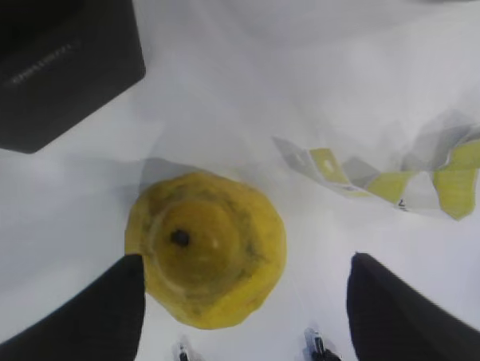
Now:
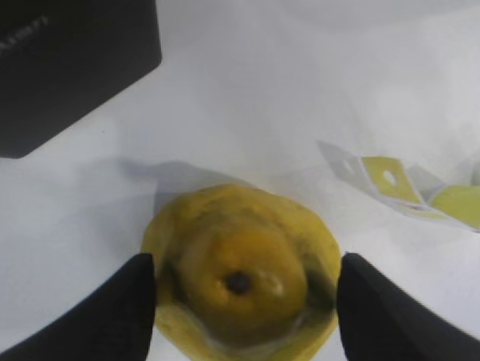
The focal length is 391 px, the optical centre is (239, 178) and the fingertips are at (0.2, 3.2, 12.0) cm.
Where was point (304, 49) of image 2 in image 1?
[260, 62]
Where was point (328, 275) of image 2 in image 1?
[265, 240]
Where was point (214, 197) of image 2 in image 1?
[181, 183]
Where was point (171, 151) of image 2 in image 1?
[152, 148]
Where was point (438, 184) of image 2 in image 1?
[373, 172]
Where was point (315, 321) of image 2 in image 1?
[251, 273]
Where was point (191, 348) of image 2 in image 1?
[162, 295]
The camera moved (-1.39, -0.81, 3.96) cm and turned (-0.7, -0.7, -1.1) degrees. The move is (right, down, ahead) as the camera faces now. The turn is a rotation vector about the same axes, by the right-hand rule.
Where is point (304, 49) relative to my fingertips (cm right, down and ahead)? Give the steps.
Same point in image 1: (260, 62)
Lens distortion: small
With the camera's turn undone = (260, 62) rotated by (0.7, 0.7, 1.1) degrees = (267, 57)
Parallax in x = 267 - 304 = -37 px
Pixels from centre = 267 - 239 = 28 px
Depth = (focal length * move right - pixels from centre * move ahead) / parallax = (391 * (-1.39) - 28 * 3.96) / (-37) = (-543.49 - 110.88) / (-37) = -654.37 / (-37) = 17.7 cm
Right of the camera = (x - centre x) * depth / focal length = (304 - 239) * 17.7 / 391 = 2.9 cm
Down from the camera = (y - centre y) * depth / focal length = (49 - 178) * 17.7 / 391 = -5.8 cm
Offset = (right, down, depth) - fingertips = (2.9, -5.8, 17.7) - (0.2, 3.2, 12.0) = (2.7, -9.0, 5.7) cm
Would closing now pinch that exact spot? no
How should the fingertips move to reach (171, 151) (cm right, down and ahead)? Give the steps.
Same point in image 1: (152, 148)
Lens distortion: small
With the camera's turn undone = (152, 148) rotated by (0.7, 0.7, 1.1) degrees = (158, 142)
Parallax in x = 158 - 171 = -13 px
Pixels from centre = 158 - 239 = -81 px
Depth = (focal length * move right - pixels from centre * move ahead) / parallax = (391 * (-1.39) - (-81) * 3.96) / (-13) = (-543.49 - (-320.76)) / (-13) = -222.73 / (-13) = 17.1 cm
Right of the camera = (x - centre x) * depth / focal length = (171 - 239) * 17.1 / 391 = -3.0 cm
Down from the camera = (y - centre y) * depth / focal length = (151 - 178) * 17.1 / 391 = -1.2 cm
Offset = (right, down, depth) - fingertips = (-3.0, -1.2, 17.1) - (0.2, 3.2, 12.0) = (-3.2, -4.4, 5.1) cm
Would closing now pinch that exact spot? no
